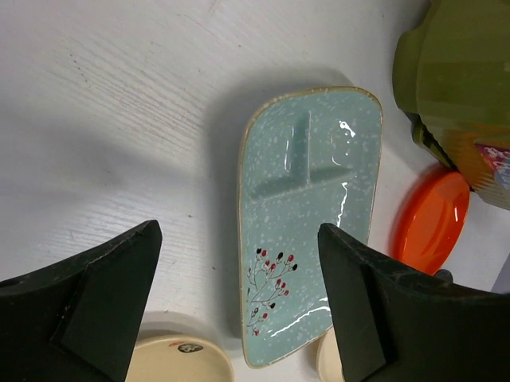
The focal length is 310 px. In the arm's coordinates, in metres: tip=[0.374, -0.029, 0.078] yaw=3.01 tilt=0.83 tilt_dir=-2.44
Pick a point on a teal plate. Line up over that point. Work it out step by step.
Teal plate: at (311, 223)
Spot straight below the gripper: (184, 197)
Error right in the picture: about 0.105 m
Error up in the picture: about -0.040 m
Picture right, in the arm's axes = (cos(yaw), sin(yaw)) = (cos(3.01), sin(3.01)) = (-0.991, 0.131)
Picture up, in the arm's axes = (-sin(yaw), cos(yaw)) = (-0.131, -0.991)
Move = error right * picture right + error up * picture up = 0.105 * (-0.991, 0.131) + (-0.040) * (-0.131, -0.991) = (-0.099, 0.053) m
Goal = tip + move = (0.374, -0.029) + (-0.099, 0.053) = (0.275, 0.024) m
Distance to move = sqrt((-0.099)^2 + 0.053^2) = 0.112 m
Already lined up (within 0.02 m)? 0.112 >= 0.02, so no
